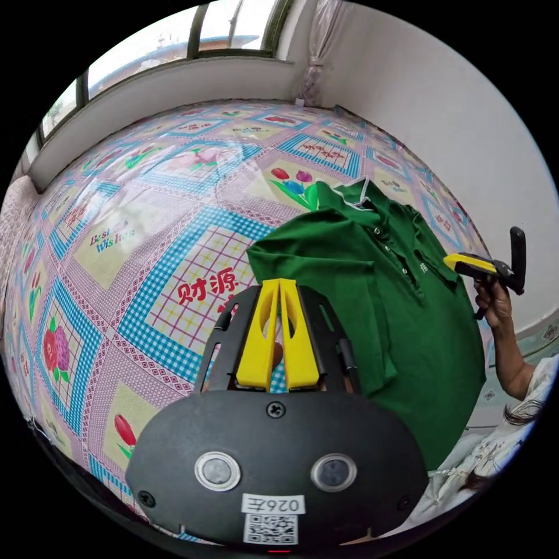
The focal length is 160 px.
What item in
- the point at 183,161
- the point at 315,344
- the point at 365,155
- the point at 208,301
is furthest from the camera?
the point at 365,155

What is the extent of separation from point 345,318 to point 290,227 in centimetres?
16.3

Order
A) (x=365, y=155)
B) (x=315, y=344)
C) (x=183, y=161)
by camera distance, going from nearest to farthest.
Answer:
(x=315, y=344), (x=183, y=161), (x=365, y=155)

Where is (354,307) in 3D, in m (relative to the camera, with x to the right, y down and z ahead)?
(0.105, 0.033, 0.226)

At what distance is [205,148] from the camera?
0.348 meters

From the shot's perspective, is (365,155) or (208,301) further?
(365,155)

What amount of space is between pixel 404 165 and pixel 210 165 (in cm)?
102.4

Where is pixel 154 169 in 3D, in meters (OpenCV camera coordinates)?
(-0.341, -0.305, 0.289)

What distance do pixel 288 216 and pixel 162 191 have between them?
0.281 metres

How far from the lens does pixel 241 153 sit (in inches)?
13.81

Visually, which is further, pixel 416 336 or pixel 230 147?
pixel 230 147

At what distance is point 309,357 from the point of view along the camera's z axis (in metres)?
0.071

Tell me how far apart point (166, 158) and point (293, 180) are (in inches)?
14.97

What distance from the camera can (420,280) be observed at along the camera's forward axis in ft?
0.911

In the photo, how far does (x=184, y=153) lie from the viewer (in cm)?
32.8

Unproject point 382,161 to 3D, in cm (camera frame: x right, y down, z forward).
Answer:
(46.3, -56.5, 53.9)

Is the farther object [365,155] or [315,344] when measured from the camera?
[365,155]

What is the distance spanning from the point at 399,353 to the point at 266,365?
261mm

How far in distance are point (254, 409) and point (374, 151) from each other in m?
1.003

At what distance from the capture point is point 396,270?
0.266m

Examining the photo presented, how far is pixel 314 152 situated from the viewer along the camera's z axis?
1.369 feet

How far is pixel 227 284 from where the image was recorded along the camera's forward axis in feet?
0.707

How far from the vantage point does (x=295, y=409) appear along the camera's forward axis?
46mm
